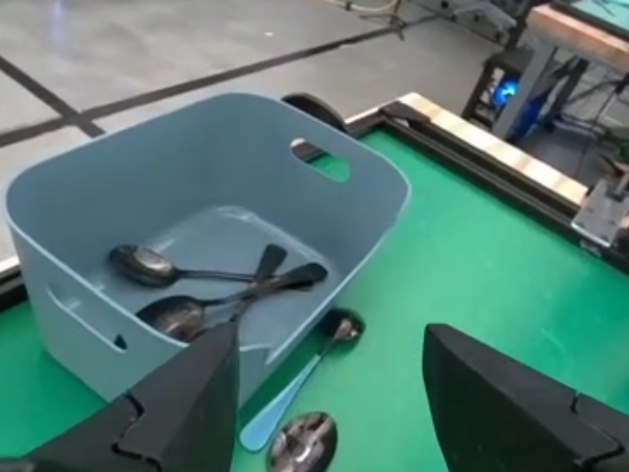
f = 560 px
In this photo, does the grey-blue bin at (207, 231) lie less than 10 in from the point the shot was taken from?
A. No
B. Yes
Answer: A
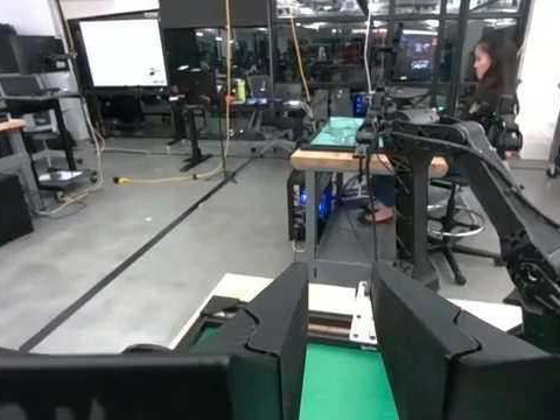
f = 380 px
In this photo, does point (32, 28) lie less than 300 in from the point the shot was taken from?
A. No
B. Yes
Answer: B
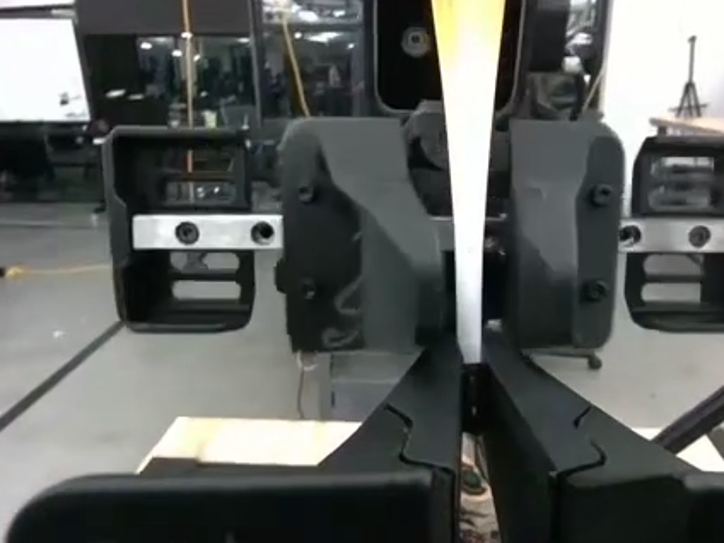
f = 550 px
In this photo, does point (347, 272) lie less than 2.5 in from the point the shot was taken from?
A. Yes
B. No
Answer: B
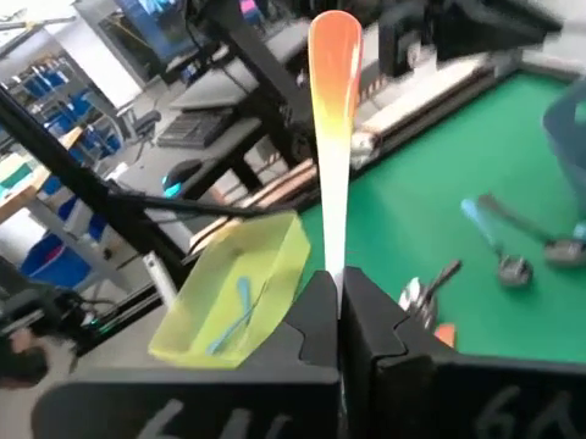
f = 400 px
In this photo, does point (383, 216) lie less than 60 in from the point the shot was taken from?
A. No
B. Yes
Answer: B
